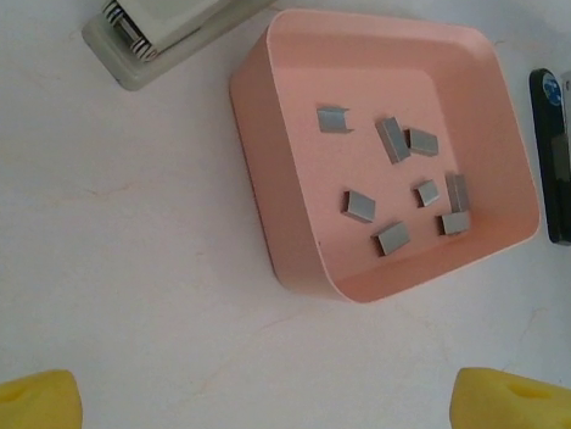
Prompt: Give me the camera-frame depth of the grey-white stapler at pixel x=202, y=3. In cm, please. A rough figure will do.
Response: ~18 centimetres

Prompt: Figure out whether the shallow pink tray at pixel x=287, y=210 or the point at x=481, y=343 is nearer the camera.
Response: the shallow pink tray at pixel x=287, y=210

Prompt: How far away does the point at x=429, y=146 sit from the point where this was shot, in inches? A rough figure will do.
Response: ~12 inches

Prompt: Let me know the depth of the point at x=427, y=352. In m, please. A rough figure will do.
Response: ~0.28 metres

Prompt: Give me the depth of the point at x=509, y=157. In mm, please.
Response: ~304 millimetres

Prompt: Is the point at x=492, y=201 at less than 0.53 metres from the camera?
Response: yes

